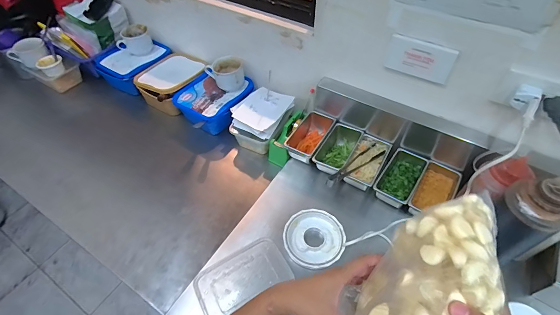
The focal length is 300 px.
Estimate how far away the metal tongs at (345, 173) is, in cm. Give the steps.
Endpoints: (328, 186), (384, 150)
True size ≈ 14.8 cm
Size in the image = √((384 − 328)² + (186 − 150)²) = 67 px
Distance = focal length × true size / size in the image = 300 × 14.8 / 67 = 66.3 cm
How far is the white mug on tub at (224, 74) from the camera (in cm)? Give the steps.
Endpoints: (204, 71), (244, 71)
True size ≈ 11.3 cm
Size in the image = 244 − 204 = 40 px
Distance = focal length × true size / size in the image = 300 × 11.3 / 40 = 84.8 cm
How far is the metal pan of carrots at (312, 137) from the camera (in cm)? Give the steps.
Endpoints: (321, 114), (293, 159)
True size ≈ 13.4 cm
Size in the image = √((321 − 293)² + (159 − 114)²) = 53 px
Distance = focal length × true size / size in the image = 300 × 13.4 / 53 = 75.8 cm
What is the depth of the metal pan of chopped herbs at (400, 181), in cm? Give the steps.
Endpoints: (412, 153), (386, 203)
True size ≈ 12.7 cm
Size in the image = √((412 − 386)² + (203 − 153)²) = 56 px
Distance = focal length × true size / size in the image = 300 × 12.7 / 56 = 68.0 cm
